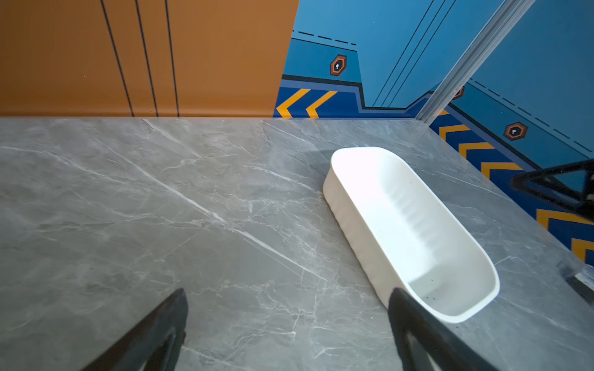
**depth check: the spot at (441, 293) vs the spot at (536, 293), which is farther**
the spot at (536, 293)

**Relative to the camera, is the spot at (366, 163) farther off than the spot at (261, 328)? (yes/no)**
yes

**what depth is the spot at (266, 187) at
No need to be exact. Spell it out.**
fourteen inches

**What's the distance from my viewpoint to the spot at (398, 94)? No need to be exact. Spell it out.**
twenty-four inches

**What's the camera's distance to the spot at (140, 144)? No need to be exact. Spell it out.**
thirteen inches

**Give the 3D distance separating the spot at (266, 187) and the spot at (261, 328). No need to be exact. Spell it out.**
seven inches

